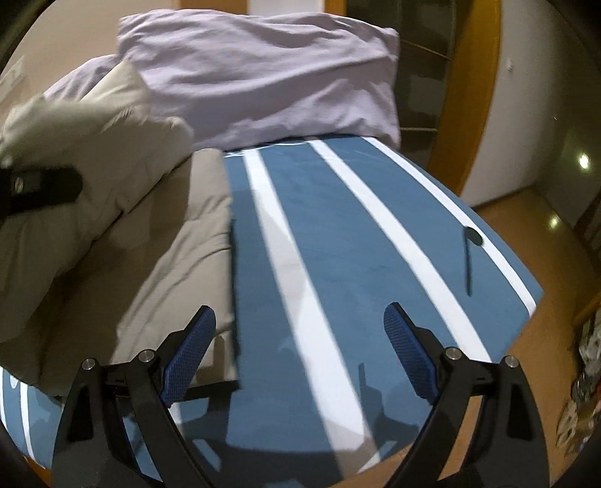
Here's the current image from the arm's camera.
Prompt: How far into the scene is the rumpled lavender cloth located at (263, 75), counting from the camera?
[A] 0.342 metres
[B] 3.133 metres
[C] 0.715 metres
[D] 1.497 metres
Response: A

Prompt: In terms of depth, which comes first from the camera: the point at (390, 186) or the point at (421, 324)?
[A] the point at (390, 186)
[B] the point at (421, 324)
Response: B

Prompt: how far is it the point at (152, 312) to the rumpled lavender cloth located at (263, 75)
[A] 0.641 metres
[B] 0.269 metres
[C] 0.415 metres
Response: C

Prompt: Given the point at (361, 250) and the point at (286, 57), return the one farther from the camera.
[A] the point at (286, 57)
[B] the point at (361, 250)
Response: A

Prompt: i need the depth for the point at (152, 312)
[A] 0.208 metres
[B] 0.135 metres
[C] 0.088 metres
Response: B

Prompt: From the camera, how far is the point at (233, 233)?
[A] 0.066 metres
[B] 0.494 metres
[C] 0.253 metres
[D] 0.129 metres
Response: C

